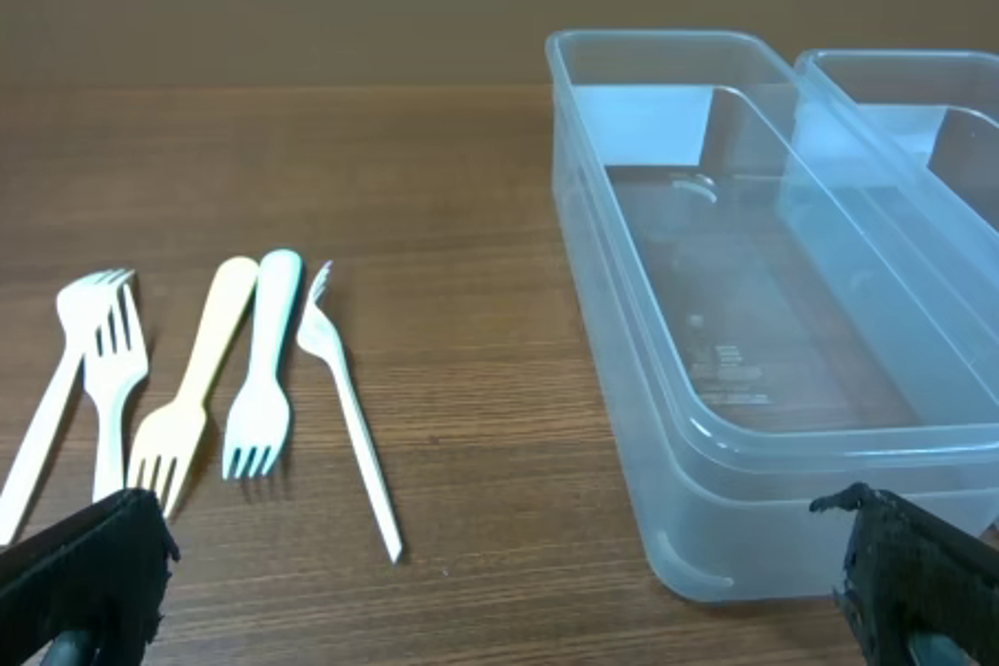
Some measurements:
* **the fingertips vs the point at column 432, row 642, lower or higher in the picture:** higher
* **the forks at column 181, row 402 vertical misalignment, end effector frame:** 11.6 centimetres down
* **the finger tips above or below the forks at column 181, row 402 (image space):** below
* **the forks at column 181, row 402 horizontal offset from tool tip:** 14.3 centimetres to the left
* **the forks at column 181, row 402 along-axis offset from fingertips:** 18.3 centimetres
